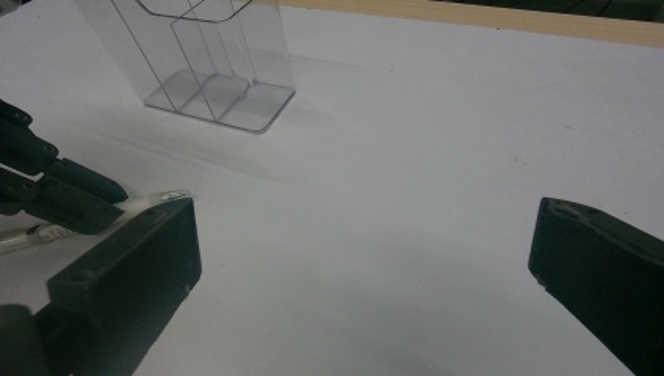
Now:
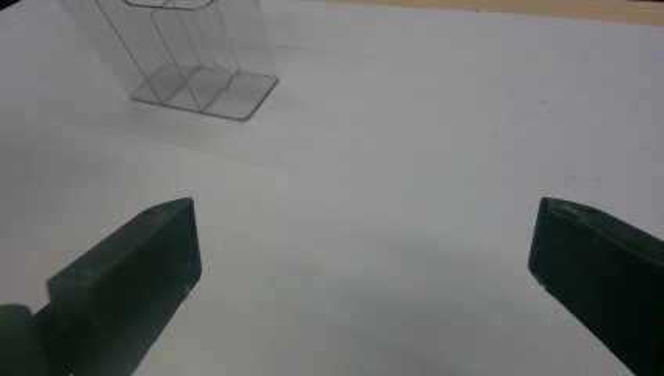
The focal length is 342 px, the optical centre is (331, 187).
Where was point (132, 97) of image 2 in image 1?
[146, 103]
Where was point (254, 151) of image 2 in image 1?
[269, 164]
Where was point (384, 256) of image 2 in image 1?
[403, 284]
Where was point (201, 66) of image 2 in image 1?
[216, 73]
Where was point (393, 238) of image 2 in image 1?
[413, 266]
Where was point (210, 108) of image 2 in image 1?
[225, 118]
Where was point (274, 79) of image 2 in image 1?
[291, 90]
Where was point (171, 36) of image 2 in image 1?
[190, 45]
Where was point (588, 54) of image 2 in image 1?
[616, 77]
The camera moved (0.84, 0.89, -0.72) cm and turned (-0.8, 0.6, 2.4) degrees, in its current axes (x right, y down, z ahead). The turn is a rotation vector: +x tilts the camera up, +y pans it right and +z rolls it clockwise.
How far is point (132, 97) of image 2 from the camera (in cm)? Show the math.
In image 1: (146, 103)
Lens distortion: small
Corrected for the turn = (146, 103) rotated by (0.8, -0.6, -2.4) degrees = (137, 105)
Shift in y = 105 − 97 = 8 px, too small to triangulate
Depth ≈ 29.7 cm
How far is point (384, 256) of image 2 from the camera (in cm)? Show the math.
In image 1: (403, 284)
Lens distortion: small
Corrected for the turn = (403, 284) rotated by (0.8, -0.6, -2.4) degrees = (403, 276)
Shift in y = 276 − 256 = 20 px
Pixels from centre = 276 − 187 = 89 px
Depth = (focal length × move down − pixels from centre × move ahead) ÷ shift = (342 × 0.89 − 89 × (-0.72)) ÷ 20 = (304.38 − (-64.08)) ÷ 20 = 368.46 ÷ 20 = 18.4 cm
